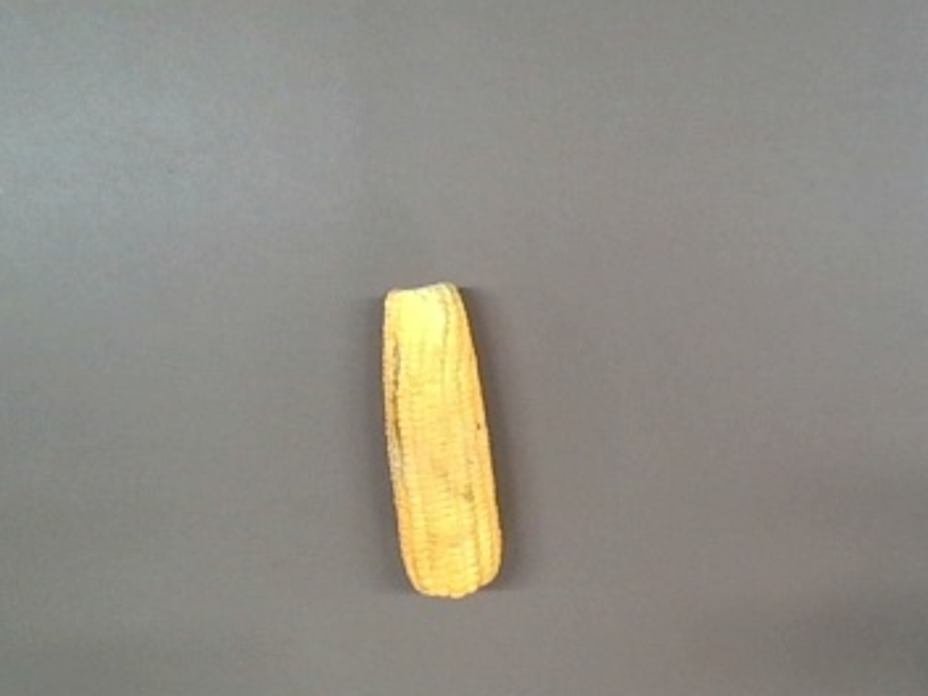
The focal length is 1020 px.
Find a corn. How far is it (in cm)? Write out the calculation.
Location: (433, 388)
Opposite edges: (417, 287), (458, 596)
Apparent span = √((458 − 417)² + (596 − 287)²) = 312 px
Physical span ≈ 15.2 cm
Depth = focal length × physical span / apparent span = 1020 × 15.2 / 312 = 49.7 cm
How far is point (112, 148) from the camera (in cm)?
50.3
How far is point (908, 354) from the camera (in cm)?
53.2
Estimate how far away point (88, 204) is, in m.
0.508
